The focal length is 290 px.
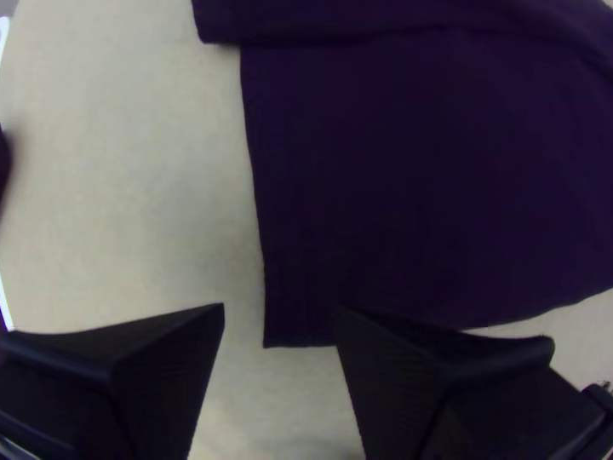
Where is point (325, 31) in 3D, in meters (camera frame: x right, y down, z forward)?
(0.012, -0.096, 0.119)

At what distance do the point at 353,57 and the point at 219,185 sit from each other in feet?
0.302

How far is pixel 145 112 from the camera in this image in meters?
0.131

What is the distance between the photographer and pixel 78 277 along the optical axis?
0.138 meters

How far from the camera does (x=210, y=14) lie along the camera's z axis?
108 mm

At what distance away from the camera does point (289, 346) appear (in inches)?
5.77

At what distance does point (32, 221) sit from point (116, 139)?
9.1cm

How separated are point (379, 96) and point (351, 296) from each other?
0.321 ft

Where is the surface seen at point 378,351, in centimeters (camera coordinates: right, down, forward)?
(1.9, 3.1, 6.9)

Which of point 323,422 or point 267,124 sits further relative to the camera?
point 323,422

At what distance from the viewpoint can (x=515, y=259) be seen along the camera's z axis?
0.141 meters

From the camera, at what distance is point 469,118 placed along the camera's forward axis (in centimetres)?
13.0

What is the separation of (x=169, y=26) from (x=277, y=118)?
91 mm

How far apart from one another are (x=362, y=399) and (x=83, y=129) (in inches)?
7.58

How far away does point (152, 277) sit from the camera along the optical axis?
0.460 ft

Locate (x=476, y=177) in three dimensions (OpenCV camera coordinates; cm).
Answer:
(9.0, -2.7, 13.4)

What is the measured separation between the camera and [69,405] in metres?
0.030

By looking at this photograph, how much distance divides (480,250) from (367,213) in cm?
6.9

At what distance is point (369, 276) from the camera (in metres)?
0.139

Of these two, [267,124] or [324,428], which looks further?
[324,428]
